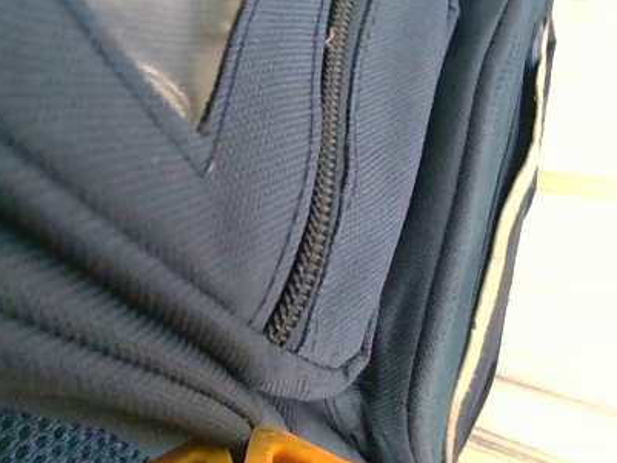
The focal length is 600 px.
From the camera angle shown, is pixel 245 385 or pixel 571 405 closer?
pixel 245 385

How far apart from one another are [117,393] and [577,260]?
2.247 ft

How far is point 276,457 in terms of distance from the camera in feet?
0.27

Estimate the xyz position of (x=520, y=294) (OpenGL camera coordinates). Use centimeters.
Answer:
(23.4, -7.1, -70.1)

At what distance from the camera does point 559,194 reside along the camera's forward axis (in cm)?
70.0

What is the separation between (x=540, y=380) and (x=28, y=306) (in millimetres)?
694

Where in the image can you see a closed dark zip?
(322, 183)

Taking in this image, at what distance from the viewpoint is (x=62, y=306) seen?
6.6 centimetres

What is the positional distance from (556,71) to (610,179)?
0.453 ft

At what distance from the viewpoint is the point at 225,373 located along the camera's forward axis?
9.0cm

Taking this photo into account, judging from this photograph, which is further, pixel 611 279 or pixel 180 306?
pixel 611 279

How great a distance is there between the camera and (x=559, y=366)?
67.3 cm

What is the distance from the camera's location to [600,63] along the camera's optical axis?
702 millimetres

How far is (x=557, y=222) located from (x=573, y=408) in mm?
198

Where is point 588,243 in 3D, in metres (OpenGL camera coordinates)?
(0.296, -0.013, -0.680)

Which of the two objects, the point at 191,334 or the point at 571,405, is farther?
the point at 571,405

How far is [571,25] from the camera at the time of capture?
721 mm

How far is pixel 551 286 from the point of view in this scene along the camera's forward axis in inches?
27.13
